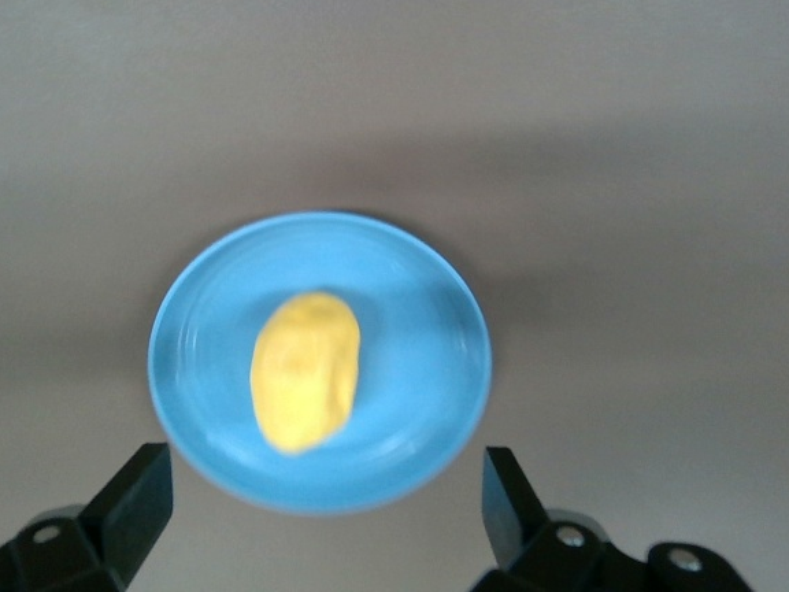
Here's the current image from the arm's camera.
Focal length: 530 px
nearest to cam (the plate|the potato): the potato
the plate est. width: 8.0 inches
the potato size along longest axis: 3.4 inches
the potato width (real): 2.3 inches
